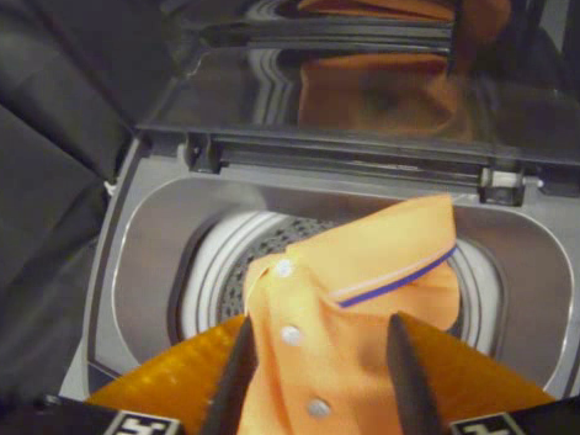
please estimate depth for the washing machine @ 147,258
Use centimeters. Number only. 32.2
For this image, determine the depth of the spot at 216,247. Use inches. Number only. 14.3
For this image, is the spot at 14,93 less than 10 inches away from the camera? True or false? false
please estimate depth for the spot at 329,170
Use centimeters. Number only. 26.8
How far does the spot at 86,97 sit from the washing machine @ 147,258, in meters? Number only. 0.719
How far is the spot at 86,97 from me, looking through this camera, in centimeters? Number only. 82.5
